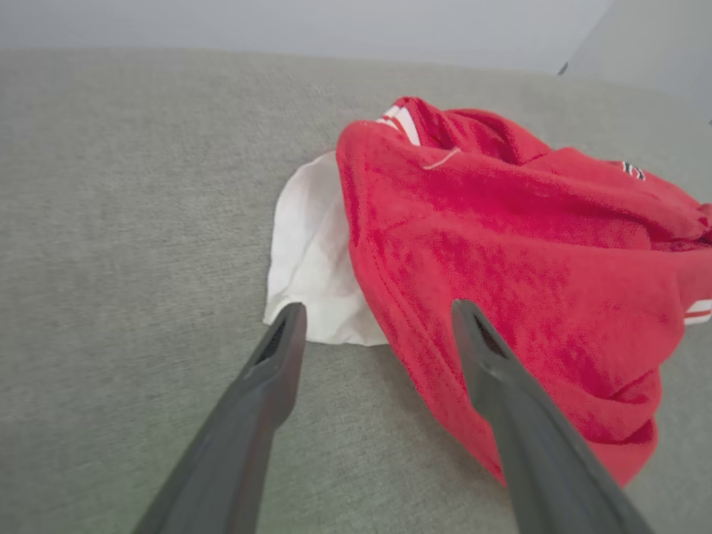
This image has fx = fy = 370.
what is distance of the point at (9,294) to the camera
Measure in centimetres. Approx. 15.6 cm.
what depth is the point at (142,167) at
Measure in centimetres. Approx. 19.6 cm.
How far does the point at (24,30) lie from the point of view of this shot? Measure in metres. Approx. 0.315 m.
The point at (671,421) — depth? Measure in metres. Approx. 0.197 m.
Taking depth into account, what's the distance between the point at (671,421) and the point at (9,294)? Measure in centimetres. Approx. 33.9 cm.
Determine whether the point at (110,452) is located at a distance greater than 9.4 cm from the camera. Yes.
